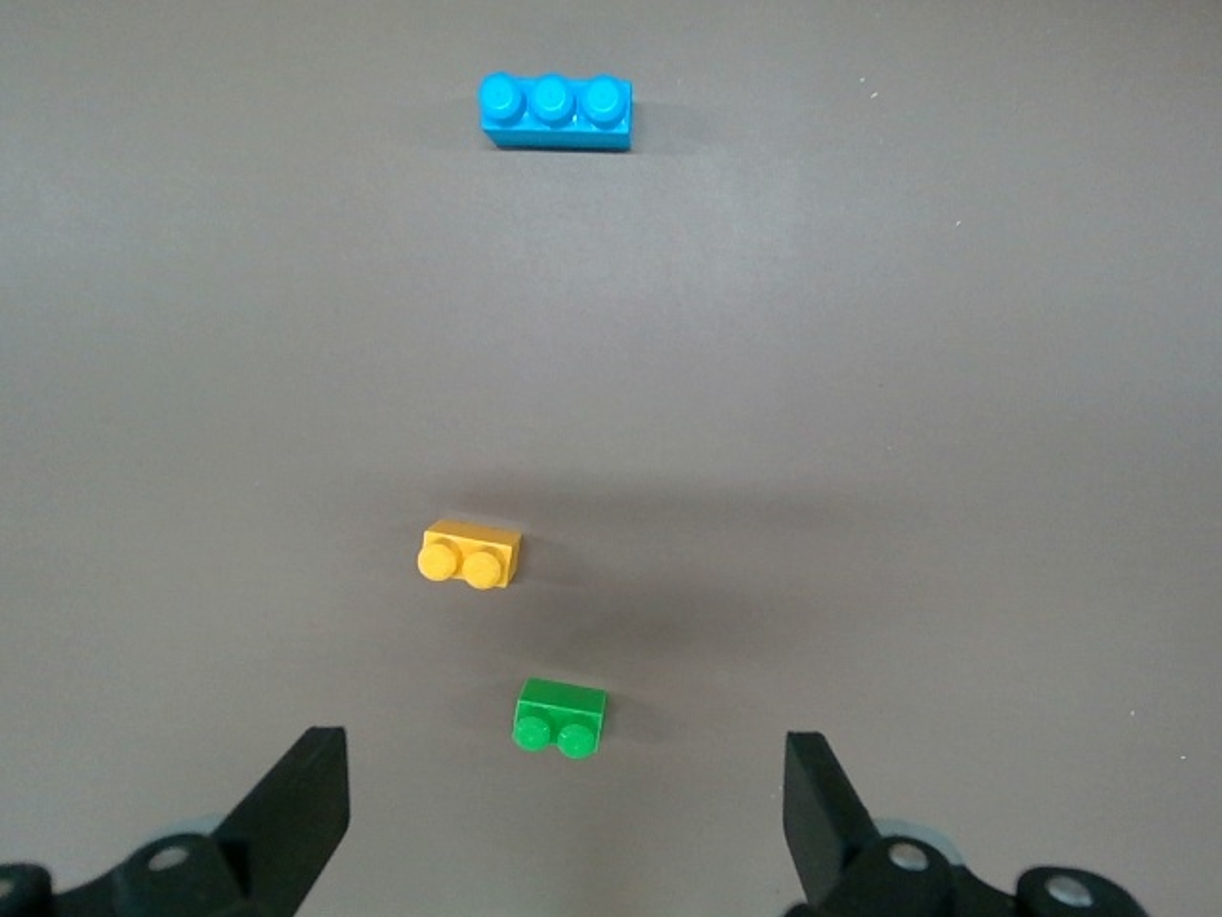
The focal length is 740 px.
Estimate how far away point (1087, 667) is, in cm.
54.6
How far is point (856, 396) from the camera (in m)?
0.52
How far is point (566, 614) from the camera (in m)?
0.56
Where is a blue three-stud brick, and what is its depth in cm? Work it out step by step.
Position in the image: (545, 113)
Edges: (481, 110), (630, 113)
Span in the image = sqrt((630 - 481)**2 + (113 - 110)**2) = 149 px
Real span ~ 9.2 cm
Distance = focal length * real span / span in the image = 740 * 9.2 / 149 = 45.7 cm
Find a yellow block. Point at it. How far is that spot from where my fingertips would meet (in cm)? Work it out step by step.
Where the fingertips would meet: pixel (570, 746), depth ~ 16.4 cm
Yellow block: pixel (468, 553), depth ~ 51.0 cm
Ahead = object depth - fingertip depth = 51.0 - 16.4 = 34.6 cm
Right of the fingertips ~ -9.2 cm
Down from the fingertips ~ -0.3 cm
Total distance = sqrt(ahead**2 + right**2 + down**2) = sqrt(34.6**2 + (-9.2)**2 + (-0.3)**2) = 35.8 cm
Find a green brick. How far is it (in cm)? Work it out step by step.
Position in the image: (558, 715)
Edges: (515, 711), (602, 726)
Span in the image = sqrt((602 - 515)**2 + (726 - 711)**2) = 88 px
Real span ~ 6.3 cm
Distance = focal length * real span / span in the image = 740 * 6.3 / 88 = 53.0 cm
